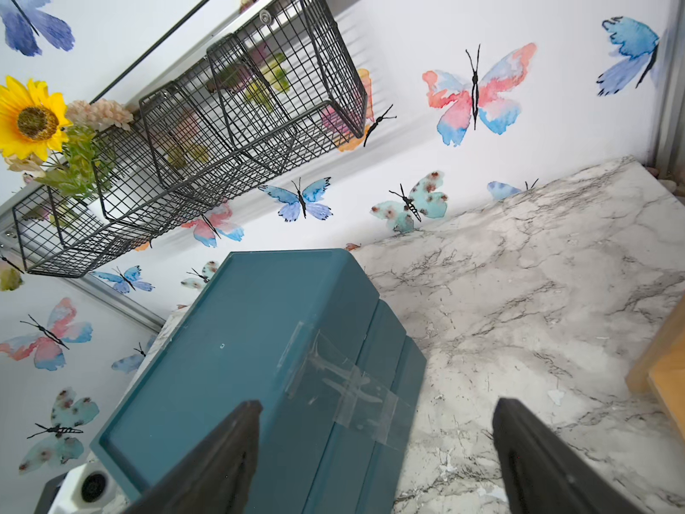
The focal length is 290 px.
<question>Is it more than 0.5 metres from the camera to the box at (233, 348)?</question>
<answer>no</answer>
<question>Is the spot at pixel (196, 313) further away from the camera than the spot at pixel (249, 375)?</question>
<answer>yes</answer>
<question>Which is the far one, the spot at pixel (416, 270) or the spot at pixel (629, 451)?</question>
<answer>the spot at pixel (416, 270)</answer>
